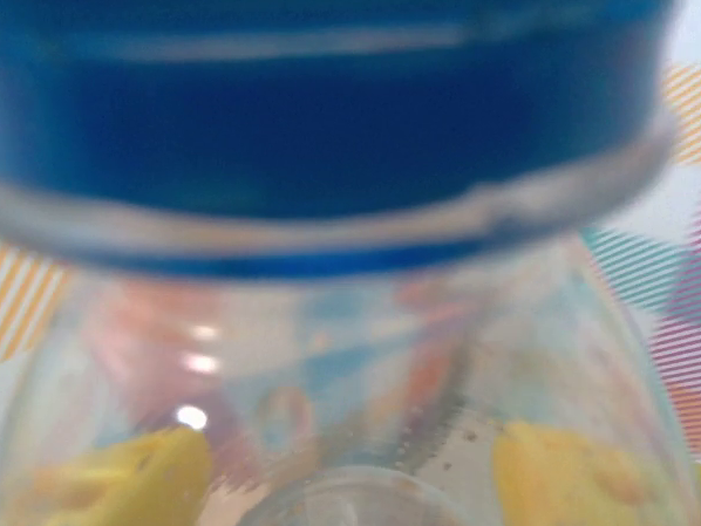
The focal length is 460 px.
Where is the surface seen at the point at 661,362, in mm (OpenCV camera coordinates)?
(374, 120, 549)

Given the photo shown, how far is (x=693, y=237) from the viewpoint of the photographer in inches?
18.67

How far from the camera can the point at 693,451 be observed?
56.9 cm

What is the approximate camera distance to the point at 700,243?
0.47 m

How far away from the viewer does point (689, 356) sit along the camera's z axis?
0.53 metres

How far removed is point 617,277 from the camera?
54.2 cm

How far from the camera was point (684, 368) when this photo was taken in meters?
0.54

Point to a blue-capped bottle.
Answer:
(329, 113)

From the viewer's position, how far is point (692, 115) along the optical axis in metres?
0.43

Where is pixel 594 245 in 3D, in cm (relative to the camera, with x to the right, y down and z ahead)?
(28.8, -2.1, 54.2)

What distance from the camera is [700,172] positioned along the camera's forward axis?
44.7 cm

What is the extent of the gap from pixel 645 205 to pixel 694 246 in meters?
0.06

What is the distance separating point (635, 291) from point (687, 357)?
0.10 metres
